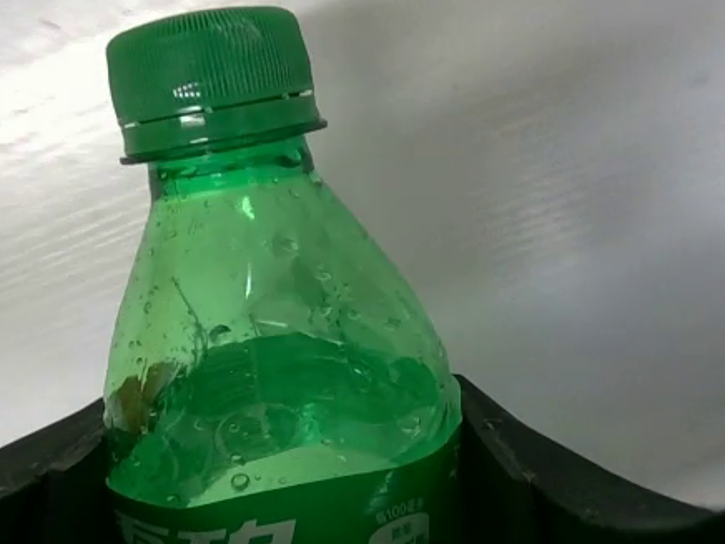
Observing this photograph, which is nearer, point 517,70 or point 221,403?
point 221,403

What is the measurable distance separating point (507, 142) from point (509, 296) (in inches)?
1.63

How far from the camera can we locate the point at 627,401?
191 mm

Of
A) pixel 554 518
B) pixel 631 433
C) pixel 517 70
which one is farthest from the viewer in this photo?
pixel 631 433

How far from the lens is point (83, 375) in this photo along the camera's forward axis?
0.182 metres

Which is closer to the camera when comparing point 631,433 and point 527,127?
point 527,127

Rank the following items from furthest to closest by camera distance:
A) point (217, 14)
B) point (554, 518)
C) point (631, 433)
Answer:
point (631, 433) → point (217, 14) → point (554, 518)

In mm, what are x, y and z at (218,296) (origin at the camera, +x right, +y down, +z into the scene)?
(-20, 3, 89)

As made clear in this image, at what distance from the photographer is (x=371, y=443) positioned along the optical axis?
3.53 inches

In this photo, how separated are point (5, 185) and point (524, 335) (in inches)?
5.60

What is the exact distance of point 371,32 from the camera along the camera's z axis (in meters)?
0.154

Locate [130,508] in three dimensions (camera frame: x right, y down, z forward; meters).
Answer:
(-0.033, 0.033, 0.089)

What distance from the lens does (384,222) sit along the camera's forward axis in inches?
6.68

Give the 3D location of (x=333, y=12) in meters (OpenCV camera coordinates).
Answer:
(-0.007, -0.059, 0.152)

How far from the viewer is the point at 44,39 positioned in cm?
15.1

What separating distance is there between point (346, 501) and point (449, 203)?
0.099 metres

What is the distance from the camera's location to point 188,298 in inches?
3.54

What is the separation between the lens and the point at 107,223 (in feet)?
0.547

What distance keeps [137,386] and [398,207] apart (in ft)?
0.307

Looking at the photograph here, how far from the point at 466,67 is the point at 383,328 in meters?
0.086

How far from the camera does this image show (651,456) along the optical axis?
0.198 metres

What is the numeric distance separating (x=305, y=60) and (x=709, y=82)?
11.2 cm

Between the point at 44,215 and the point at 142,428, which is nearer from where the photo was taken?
the point at 142,428
